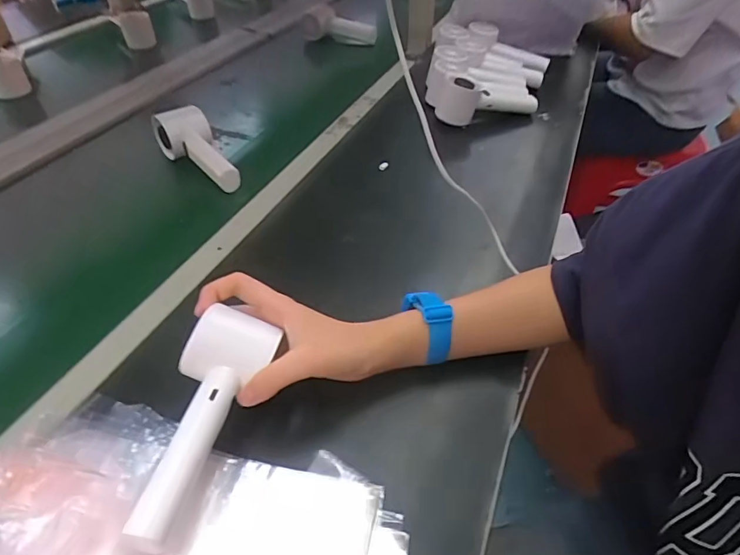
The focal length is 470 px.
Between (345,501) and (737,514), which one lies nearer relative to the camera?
(737,514)

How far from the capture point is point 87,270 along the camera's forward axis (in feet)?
2.174

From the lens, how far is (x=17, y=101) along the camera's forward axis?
2.410 feet

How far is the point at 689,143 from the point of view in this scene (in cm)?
108.4

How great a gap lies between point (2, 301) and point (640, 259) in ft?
2.955

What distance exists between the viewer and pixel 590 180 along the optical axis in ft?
3.655

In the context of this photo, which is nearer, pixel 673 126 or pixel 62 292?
pixel 62 292

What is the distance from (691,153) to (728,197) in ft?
3.577

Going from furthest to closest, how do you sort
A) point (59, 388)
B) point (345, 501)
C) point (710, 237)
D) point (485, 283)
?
point (485, 283) → point (59, 388) → point (345, 501) → point (710, 237)

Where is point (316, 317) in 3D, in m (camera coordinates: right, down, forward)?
(-0.041, 0.030, 0.359)

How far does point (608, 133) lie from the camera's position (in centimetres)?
104.8

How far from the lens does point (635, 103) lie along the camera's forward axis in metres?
1.011

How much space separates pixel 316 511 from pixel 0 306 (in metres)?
0.737

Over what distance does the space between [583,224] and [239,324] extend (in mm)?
769

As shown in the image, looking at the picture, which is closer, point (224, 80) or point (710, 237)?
point (710, 237)

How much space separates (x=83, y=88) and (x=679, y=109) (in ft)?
5.285

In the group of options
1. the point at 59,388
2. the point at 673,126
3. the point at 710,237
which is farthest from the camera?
the point at 673,126

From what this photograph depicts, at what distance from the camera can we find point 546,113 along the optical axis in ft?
2.361

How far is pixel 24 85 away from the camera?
741 millimetres

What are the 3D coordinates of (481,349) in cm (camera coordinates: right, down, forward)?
(9.5, 6.1, 39.8)

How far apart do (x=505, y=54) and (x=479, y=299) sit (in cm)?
61.8

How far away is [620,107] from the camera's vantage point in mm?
1018

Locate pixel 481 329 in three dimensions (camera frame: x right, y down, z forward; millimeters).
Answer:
(94, 44, 394)
